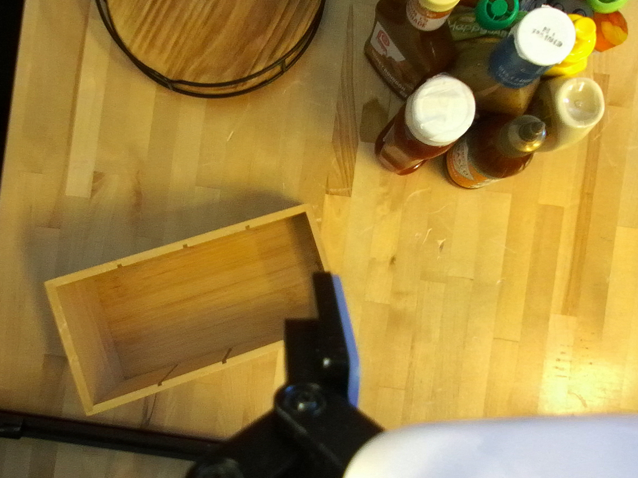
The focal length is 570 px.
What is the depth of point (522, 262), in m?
0.61
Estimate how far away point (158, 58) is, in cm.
60.0
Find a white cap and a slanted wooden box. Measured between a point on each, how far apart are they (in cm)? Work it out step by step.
White cap: at (441, 103), depth: about 46.5 cm
Slanted wooden box: at (168, 313), depth: about 61.4 cm
Difference in the image plane: about 31.0 cm
Depth difference = 61.4 - 46.5 = 14.9 cm
Total distance = sqrt(difference in the image plane^2 + depth difference^2) = sqrt(31.0^2 + 14.9^2) = 34.4 cm
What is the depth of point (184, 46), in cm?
59.9
